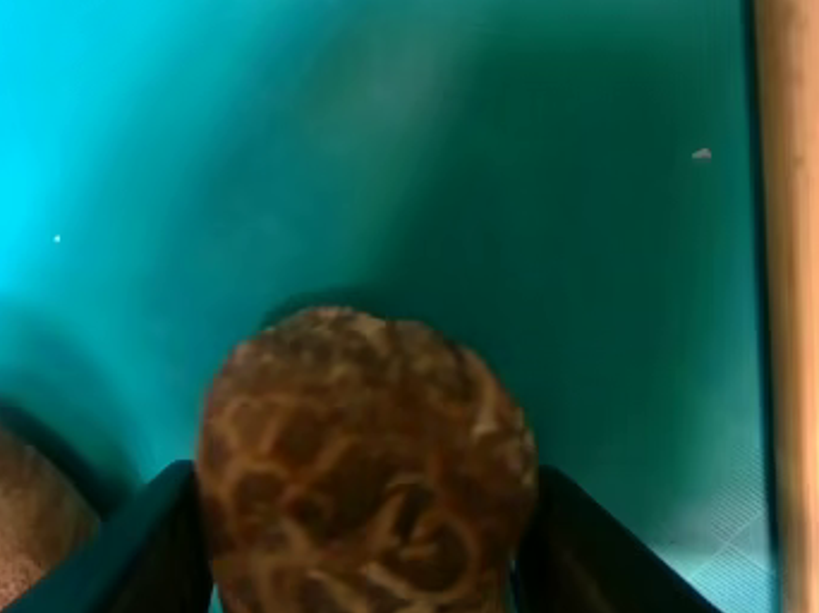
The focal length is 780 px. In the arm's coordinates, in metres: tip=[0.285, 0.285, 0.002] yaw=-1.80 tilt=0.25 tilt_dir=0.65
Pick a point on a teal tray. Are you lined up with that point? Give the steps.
Teal tray: at (300, 49)
Spot straight below the gripper: (358, 507)
Offset right in the picture ≈ -0.008 m
Offset up in the picture ≈ 0.055 m
Picture right, in the arm's axes = (cos(yaw), sin(yaw)) = (cos(-1.80), sin(-1.80)) = (-0.227, -0.974)
Picture up, in the arm's axes = (-sin(yaw), cos(yaw)) = (0.974, -0.227)
Move = offset right × picture right + offset up × picture up = -0.008 × (-0.227, -0.974) + 0.055 × (0.974, -0.227) = (0.055, -0.005) m
Target = tip + move = (0.285, 0.285) + (0.055, -0.005) = (0.340, 0.280) m
Length of the move = √(0.055² + (-0.005)²) = 0.055 m
Lined up (within 0.02 m)? 0.055 ≥ 0.02, so no
